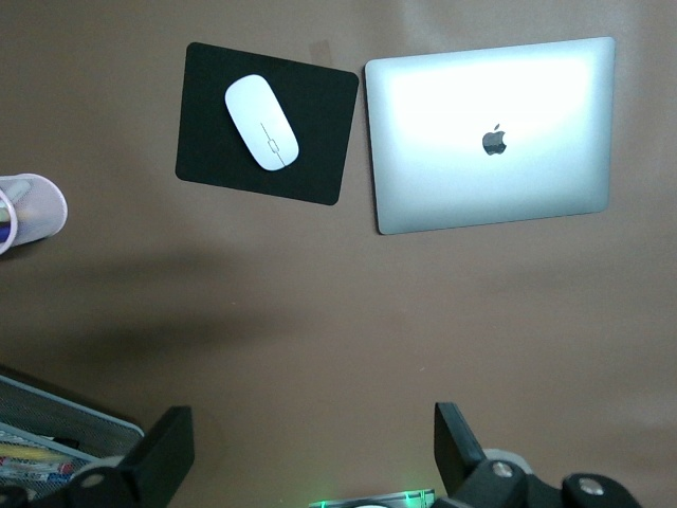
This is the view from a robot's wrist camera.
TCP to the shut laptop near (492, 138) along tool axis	36 cm
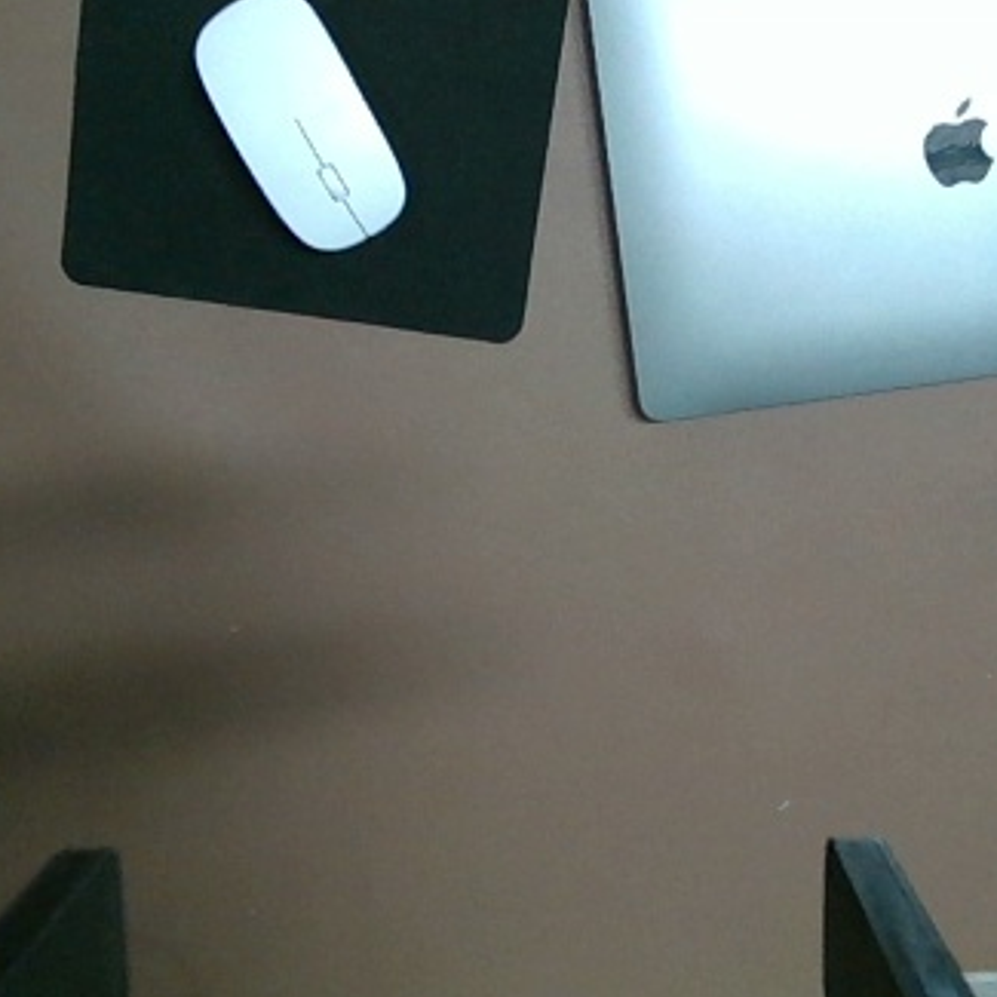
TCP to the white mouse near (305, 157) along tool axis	35 cm
